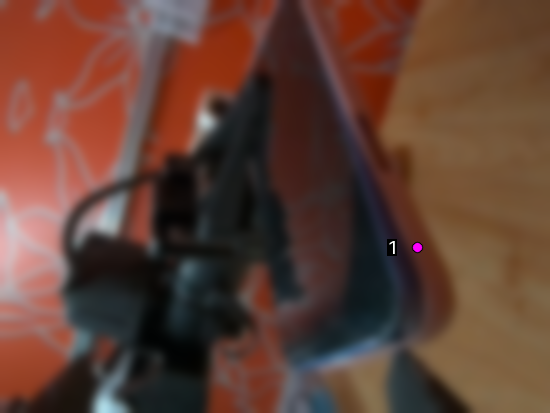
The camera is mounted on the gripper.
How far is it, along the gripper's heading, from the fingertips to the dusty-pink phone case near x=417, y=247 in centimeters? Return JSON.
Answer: {"result_cm": 0.9}
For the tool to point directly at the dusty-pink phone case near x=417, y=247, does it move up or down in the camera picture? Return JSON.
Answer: {"result": "up"}
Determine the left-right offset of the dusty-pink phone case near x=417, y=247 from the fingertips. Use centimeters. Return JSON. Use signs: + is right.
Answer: {"right_cm": 4.4}
